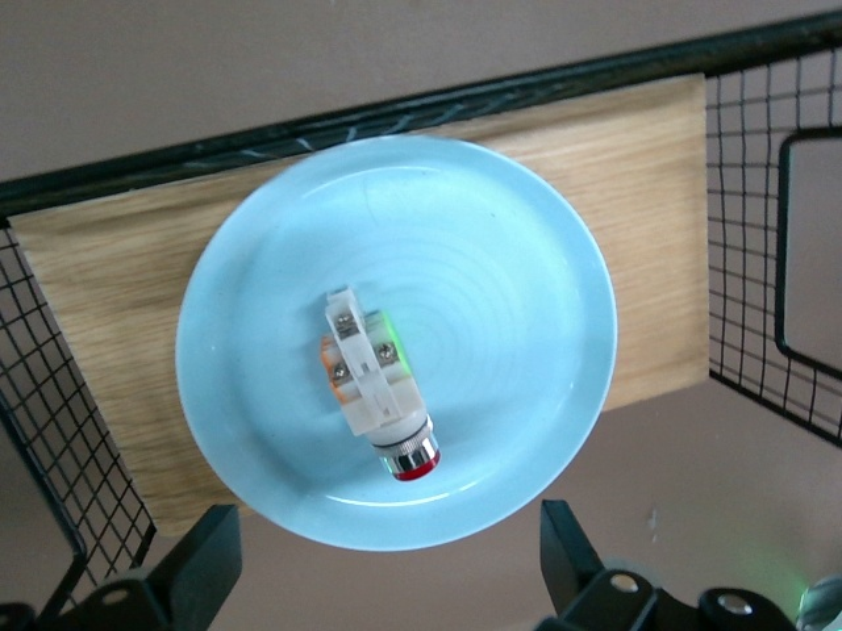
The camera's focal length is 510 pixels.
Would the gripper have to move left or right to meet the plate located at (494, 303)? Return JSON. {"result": "right"}
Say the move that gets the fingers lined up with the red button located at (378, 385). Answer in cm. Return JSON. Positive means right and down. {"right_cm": -0.7, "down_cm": -3.5}
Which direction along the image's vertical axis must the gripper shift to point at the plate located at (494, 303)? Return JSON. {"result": "up"}
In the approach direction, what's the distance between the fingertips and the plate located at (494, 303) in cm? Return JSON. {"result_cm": 7.5}
